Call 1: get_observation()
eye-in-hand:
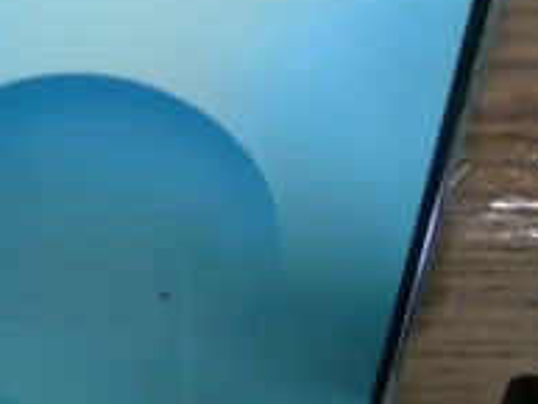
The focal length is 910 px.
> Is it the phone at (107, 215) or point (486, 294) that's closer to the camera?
Should be the phone at (107, 215).
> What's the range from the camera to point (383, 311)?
It's roughly 103 millimetres from the lens.
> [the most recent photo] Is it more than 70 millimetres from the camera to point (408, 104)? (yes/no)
yes
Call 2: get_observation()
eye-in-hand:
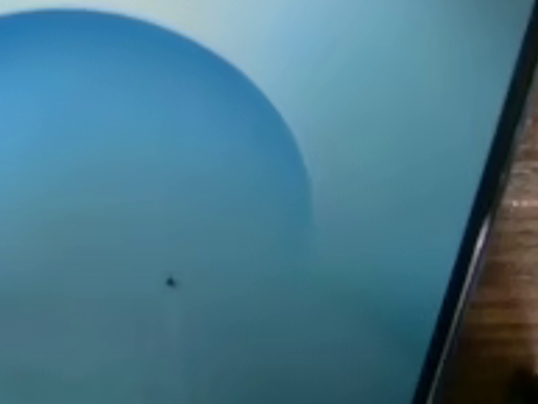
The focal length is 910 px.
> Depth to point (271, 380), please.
The depth is 92 millimetres.
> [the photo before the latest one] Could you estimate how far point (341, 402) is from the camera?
Its depth is about 109 millimetres.
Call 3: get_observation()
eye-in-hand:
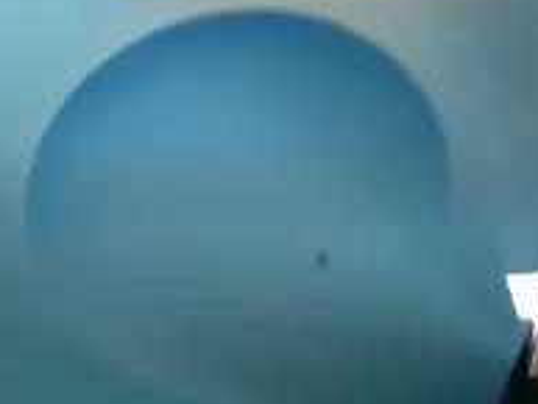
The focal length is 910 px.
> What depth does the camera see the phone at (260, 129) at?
Maybe 92 millimetres.
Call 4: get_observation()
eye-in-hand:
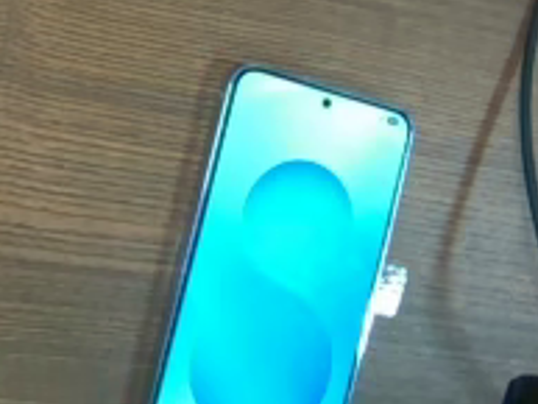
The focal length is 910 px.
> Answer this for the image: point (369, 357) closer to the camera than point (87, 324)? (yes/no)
no
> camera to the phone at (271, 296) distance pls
Its depth is about 313 millimetres.
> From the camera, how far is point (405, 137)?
Somewhere near 330 millimetres.
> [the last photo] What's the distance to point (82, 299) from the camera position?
Roughly 291 millimetres.
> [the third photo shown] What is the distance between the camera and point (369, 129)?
It's about 94 millimetres away.
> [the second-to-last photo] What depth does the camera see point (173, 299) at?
That's 99 millimetres.
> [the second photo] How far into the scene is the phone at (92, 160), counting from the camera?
It's about 74 millimetres away.
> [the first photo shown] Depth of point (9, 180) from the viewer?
It's roughly 87 millimetres from the lens.
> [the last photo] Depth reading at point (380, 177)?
About 326 millimetres.
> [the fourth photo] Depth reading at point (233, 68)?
Approximately 308 millimetres.
